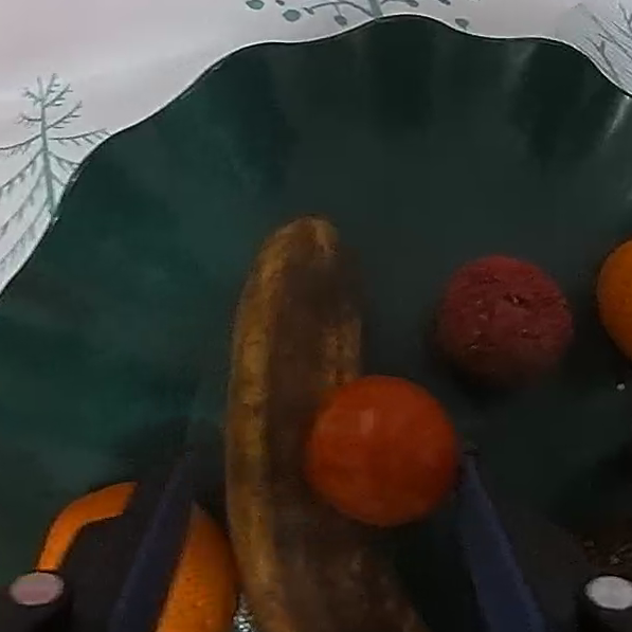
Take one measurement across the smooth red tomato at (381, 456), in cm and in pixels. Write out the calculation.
Actual size ≈ 2.9 cm
Opposite edges: (351, 517), (417, 385)
Size in the image = √((417 − 351)² + (517 − 385)²) = 148 px
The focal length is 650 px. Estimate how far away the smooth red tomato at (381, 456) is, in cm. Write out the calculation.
Distance = focal length × actual size ÷ size in the image = 650 × 2.9 ÷ 148 = 12.7 cm
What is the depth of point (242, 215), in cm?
16.8
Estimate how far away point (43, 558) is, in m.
0.126
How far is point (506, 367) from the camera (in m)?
0.151
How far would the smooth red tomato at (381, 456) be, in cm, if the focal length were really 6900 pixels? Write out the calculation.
Distance = focal length × actual size ÷ size in the image = 6900 × 2.9 ÷ 148 = 135.2 cm
